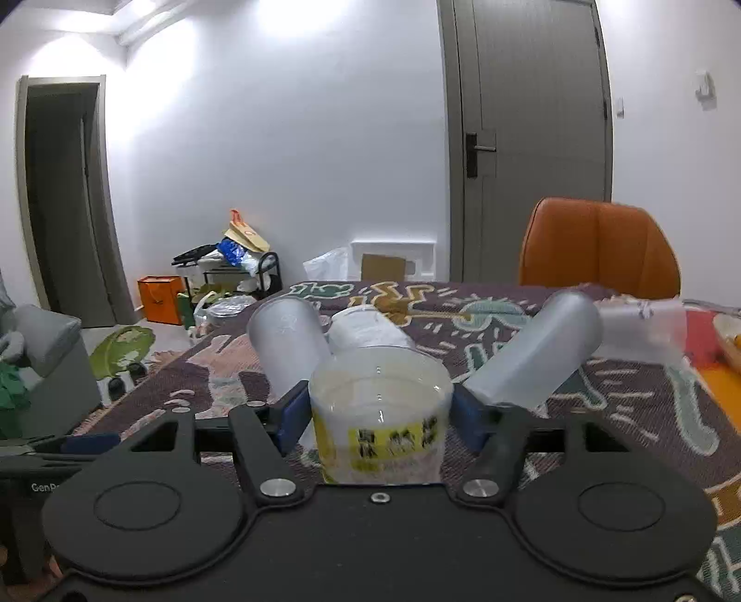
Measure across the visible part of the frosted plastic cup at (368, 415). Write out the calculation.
Actual size ≈ 4.8 cm
Endpoints: (313, 415), (448, 415)
Size in the image = 448 - 313 = 135 px
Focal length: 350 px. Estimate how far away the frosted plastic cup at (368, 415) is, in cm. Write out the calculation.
Depth = focal length · actual size / size in the image = 350 · 4.8 / 135 = 12.4 cm
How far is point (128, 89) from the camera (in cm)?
165.3
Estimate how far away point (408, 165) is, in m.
1.624
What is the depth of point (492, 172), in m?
1.546
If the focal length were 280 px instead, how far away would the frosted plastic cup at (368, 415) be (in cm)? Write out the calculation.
Depth = focal length · actual size / size in the image = 280 · 4.8 / 135 = 10.0 cm
